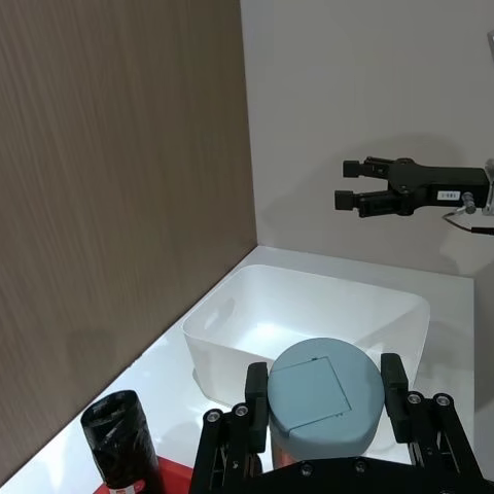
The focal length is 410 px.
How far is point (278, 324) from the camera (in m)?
0.691
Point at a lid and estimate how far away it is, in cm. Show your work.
Location: (325, 391)
Endpoints: (269, 401), (383, 394)
Size in pixels = sqrt((383 - 269)**2 + (401 - 394)**2) = 114 px
True size ~ 4.8 cm
Distance = focal length * true size / size in pixels = 410 * 4.8 / 114 = 17.3 cm
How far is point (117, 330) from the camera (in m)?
0.593
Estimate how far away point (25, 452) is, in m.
0.478
